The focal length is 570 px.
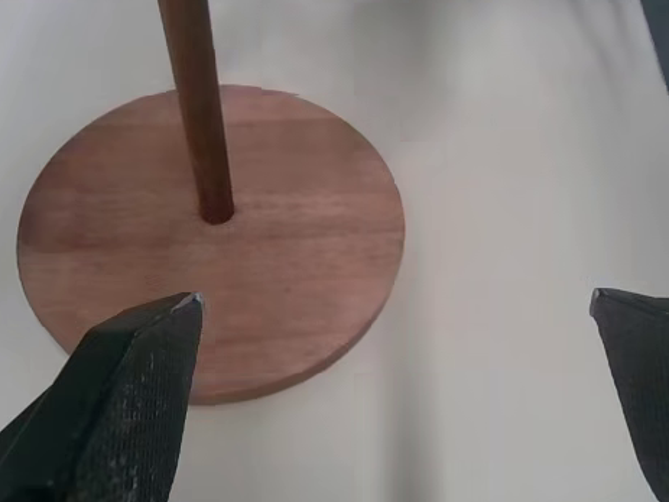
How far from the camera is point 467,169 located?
249 millimetres

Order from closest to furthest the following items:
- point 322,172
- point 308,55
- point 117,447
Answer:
point 117,447 → point 322,172 → point 308,55

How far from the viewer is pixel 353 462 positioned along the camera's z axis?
18.0cm

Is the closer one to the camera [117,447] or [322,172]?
[117,447]

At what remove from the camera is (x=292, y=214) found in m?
0.218

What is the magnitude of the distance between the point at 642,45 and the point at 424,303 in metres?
0.213

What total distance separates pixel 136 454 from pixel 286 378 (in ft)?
0.376

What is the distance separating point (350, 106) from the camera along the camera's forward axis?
0.876ft

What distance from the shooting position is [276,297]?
0.199 meters

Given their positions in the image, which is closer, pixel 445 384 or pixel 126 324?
pixel 126 324

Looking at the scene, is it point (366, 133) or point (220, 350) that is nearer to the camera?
point (220, 350)

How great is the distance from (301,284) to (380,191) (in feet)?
0.173

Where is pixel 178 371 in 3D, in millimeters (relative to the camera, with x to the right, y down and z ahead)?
(-24, 19, 90)

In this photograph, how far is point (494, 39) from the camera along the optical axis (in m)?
0.302

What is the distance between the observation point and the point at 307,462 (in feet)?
0.588

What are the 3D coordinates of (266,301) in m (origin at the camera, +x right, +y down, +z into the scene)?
(-0.023, 0.018, 0.198)

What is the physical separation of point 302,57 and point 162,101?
2.98 inches

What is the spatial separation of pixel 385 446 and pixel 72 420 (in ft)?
0.449

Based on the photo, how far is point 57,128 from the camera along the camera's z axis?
25.1 cm

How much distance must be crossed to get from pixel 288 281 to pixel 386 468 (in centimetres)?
7.1

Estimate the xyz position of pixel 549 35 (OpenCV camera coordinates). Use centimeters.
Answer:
(11.8, -11.8, 30.8)

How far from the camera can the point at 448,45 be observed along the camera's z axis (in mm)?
297

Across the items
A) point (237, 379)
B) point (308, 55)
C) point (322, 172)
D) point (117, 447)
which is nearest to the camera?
point (117, 447)
